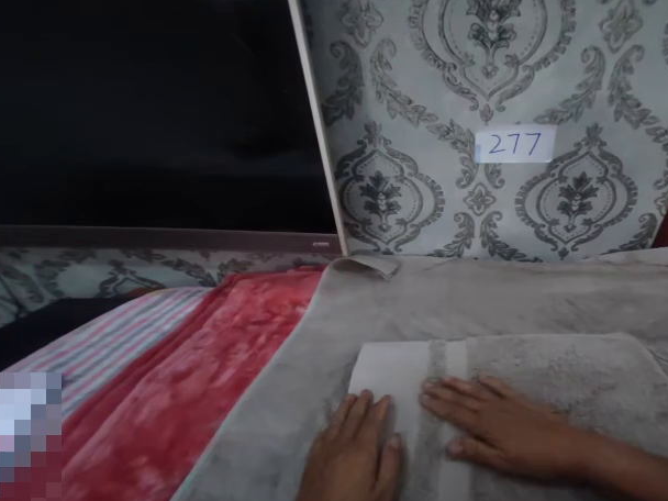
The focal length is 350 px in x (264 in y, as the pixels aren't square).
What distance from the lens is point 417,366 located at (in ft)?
1.368

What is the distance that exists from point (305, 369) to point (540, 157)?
55.3 cm

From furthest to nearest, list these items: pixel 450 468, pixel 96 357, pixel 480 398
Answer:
1. pixel 96 357
2. pixel 480 398
3. pixel 450 468

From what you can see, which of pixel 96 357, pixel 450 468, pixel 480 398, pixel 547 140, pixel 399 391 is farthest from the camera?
pixel 96 357

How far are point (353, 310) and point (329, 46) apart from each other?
19.63 inches

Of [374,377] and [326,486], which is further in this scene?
[374,377]

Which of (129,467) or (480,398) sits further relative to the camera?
(129,467)

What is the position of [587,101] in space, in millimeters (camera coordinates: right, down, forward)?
(377, -302, 468)

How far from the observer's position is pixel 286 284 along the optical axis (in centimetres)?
68.8

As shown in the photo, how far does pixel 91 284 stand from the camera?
950 millimetres

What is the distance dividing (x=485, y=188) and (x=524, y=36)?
0.891ft

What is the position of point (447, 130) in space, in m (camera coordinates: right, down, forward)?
(0.178, -0.249, 0.550)

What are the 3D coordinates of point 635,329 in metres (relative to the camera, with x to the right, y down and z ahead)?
(0.446, 0.156, 0.414)

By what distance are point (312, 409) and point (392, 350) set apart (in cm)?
12.4

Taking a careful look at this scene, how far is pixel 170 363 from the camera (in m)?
0.548

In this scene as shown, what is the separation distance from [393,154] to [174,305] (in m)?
0.526

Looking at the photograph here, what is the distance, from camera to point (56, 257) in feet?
2.992

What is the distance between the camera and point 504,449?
10.47 inches

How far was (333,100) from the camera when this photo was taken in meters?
0.582

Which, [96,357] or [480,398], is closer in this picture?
[480,398]

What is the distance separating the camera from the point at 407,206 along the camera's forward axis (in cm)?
64.2

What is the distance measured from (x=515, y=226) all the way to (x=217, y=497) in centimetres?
61.2

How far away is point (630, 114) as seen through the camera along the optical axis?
1.493 ft
